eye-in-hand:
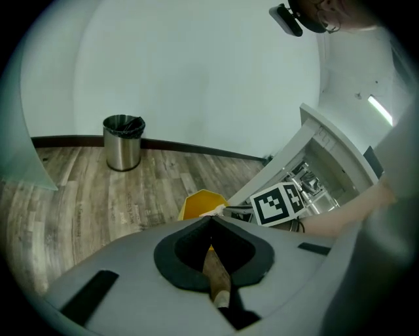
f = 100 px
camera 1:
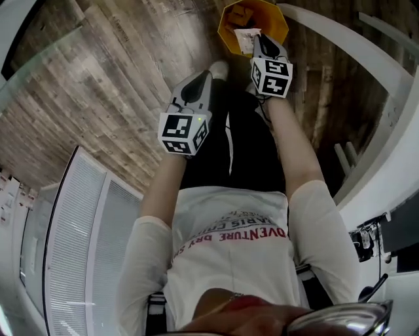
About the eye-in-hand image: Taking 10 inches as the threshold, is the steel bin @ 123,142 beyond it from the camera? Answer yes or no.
yes
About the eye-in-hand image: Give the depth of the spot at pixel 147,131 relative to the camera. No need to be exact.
About 27 inches.
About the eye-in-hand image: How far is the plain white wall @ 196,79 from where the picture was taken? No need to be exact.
Roughly 23 inches.
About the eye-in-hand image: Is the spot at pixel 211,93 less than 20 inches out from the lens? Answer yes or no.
no
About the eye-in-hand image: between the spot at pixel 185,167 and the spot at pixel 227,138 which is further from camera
The spot at pixel 227,138.
